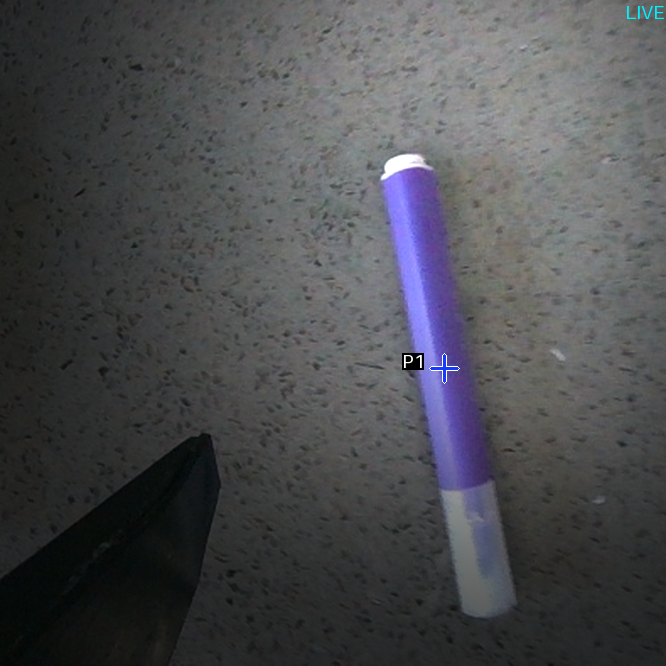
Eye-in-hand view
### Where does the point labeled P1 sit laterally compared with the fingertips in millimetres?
2 millimeters left

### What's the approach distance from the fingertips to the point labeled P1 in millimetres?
78 millimeters

